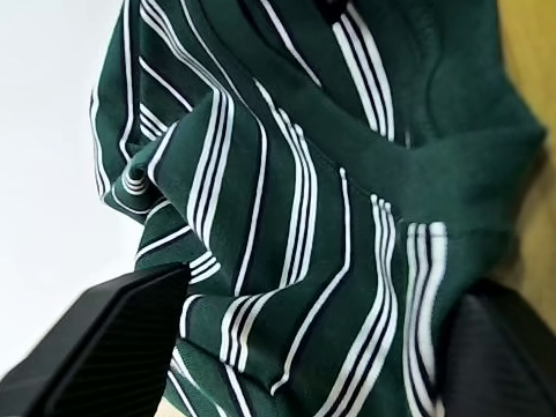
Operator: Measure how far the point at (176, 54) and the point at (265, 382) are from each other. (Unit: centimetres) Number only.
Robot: 12.7
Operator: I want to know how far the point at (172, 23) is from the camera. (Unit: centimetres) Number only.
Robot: 13.6
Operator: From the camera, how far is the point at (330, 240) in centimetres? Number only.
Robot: 10.2
